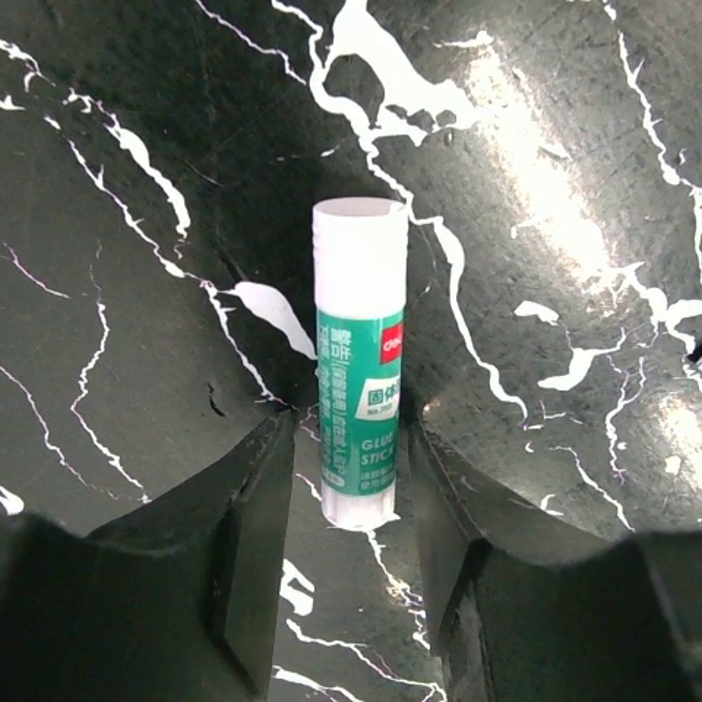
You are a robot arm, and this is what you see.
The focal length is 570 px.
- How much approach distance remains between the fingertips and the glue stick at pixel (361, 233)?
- Around 0.9 cm
